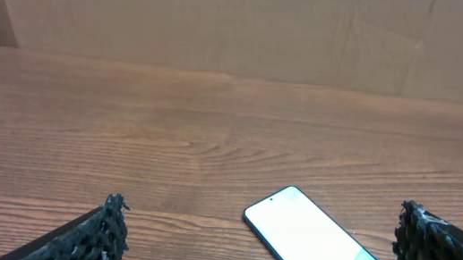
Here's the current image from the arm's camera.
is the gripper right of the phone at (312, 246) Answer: nope
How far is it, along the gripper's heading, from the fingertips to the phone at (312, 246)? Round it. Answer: 12 centimeters
